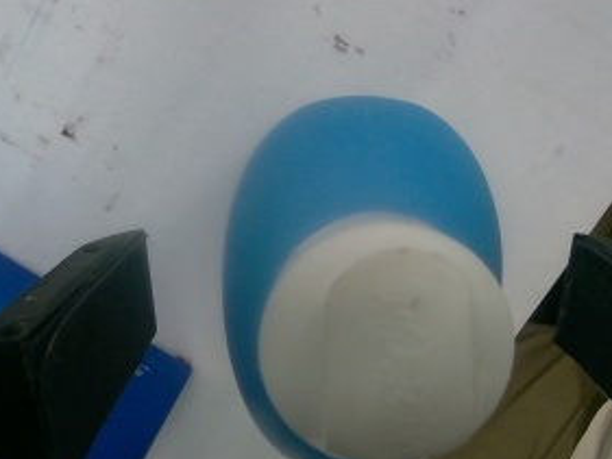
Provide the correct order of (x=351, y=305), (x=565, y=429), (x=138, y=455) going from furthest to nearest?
1. (x=565, y=429)
2. (x=138, y=455)
3. (x=351, y=305)

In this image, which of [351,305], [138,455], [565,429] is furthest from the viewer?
[565,429]

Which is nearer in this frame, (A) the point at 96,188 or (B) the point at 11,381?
(B) the point at 11,381

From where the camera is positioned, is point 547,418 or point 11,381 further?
point 547,418

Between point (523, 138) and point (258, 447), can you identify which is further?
point (258, 447)

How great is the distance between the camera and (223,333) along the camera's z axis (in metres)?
0.258

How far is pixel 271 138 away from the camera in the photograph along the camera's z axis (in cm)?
23.3

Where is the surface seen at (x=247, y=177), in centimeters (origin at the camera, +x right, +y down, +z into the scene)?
(-2.9, -2.6, 23.2)

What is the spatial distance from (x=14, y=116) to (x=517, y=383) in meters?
0.430

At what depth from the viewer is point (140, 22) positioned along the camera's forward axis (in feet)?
0.759

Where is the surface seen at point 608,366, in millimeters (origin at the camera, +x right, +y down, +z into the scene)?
(54, 24, 83)

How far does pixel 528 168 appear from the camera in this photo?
0.243m

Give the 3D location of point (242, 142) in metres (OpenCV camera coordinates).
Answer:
(-0.032, -0.045, 0.241)

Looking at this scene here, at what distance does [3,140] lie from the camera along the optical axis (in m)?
0.241

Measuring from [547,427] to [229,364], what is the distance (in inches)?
11.95

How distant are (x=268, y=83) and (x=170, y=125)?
54 mm

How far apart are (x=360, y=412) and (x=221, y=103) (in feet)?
0.682

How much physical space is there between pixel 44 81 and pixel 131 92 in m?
0.044

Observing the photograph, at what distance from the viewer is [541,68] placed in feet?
0.769

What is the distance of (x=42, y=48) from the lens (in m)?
0.233

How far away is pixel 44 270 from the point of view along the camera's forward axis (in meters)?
0.252

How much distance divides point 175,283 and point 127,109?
93 millimetres

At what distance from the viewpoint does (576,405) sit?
40.8cm
